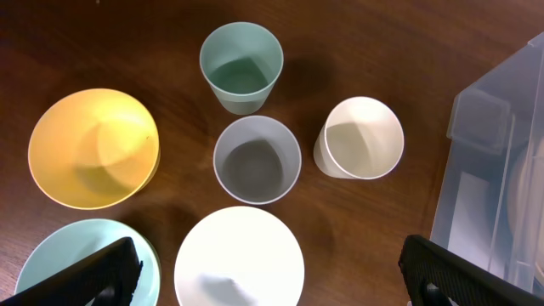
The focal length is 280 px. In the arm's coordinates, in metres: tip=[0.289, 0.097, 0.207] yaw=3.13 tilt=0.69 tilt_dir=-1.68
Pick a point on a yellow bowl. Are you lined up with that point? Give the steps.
Yellow bowl: pixel (93, 147)
Spot straight below the gripper: (255, 229)
Gap right in the picture ≈ -0.181 m
Gap up in the picture ≈ 0.085 m
Picture right, in the arm's axes = (cos(yaw), sin(yaw)) = (cos(3.13), sin(3.13)) = (-1.000, 0.012)
Picture up, in the arm's axes = (-sin(yaw), cos(yaw)) = (-0.012, -1.000)
Move = gap right × picture right + gap up × picture up = -0.181 × (-1.000, 0.012) + 0.085 × (-0.012, -1.000) = (0.180, -0.087) m
New position = tip + move = (0.289, 0.097) + (0.180, -0.087) = (0.469, 0.010) m
Distance to move = √(0.180² + (-0.087)²) = 0.200 m
Lined up (within 0.02 m)? 0.200 ≥ 0.02, so no
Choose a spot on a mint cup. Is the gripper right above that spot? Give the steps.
Mint cup: pixel (240, 50)
Spot straight below the gripper: (255, 229)
Gap right in the picture ≈ -0.021 m
Gap up in the picture ≈ 0.187 m
Picture right, in the arm's axes = (cos(yaw), sin(yaw)) = (cos(3.13), sin(3.13)) = (-1.000, 0.012)
Picture up, in the arm's axes = (-sin(yaw), cos(yaw)) = (-0.012, -1.000)
Move = gap right × picture right + gap up × picture up = -0.021 × (-1.000, 0.012) + 0.187 × (-0.012, -1.000) = (0.019, -0.187) m
New position = tip + move = (0.289, 0.097) + (0.019, -0.187) = (0.308, -0.090) m
Distance to move = √(0.019² + (-0.187)²) = 0.188 m
Lined up (within 0.02 m)? 0.188 ≥ 0.02, so no
